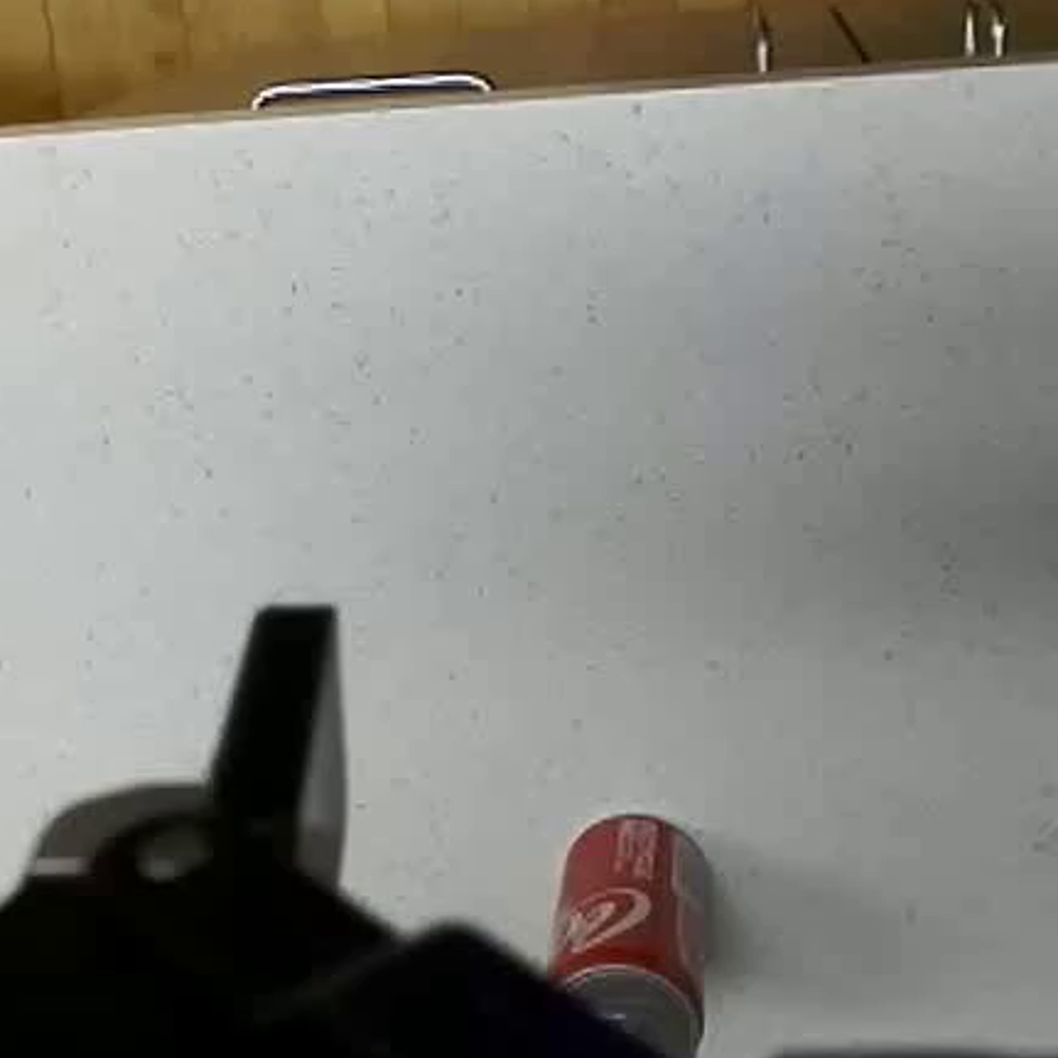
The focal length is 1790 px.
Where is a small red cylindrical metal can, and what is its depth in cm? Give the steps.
Pixel: (627, 958)
Edges: (555, 930), (704, 941)
Size in pixels = sqrt((704 - 555)^2 + (941 - 930)^2) = 149 px
Physical size ≈ 5.4 cm
Distance from the camera = focal length * physical size / size in pixels = 1790 * 5.4 / 149 = 64.9 cm
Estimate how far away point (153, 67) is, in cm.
152.3
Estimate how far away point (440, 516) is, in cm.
67.4
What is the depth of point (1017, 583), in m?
0.66
